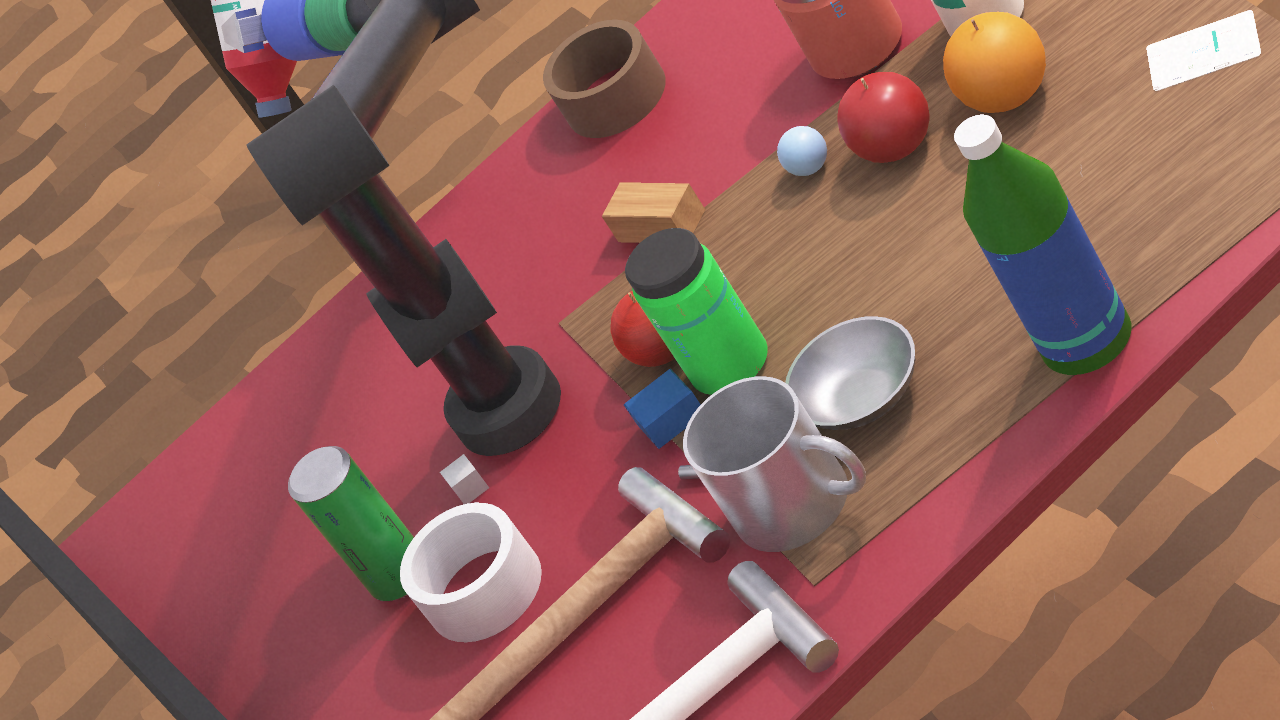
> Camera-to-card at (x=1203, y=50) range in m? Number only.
2.58
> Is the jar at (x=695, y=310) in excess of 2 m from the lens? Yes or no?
Yes.
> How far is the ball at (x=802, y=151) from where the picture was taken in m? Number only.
2.66
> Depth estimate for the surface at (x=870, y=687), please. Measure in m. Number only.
3.16
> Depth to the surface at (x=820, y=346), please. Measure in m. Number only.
2.52
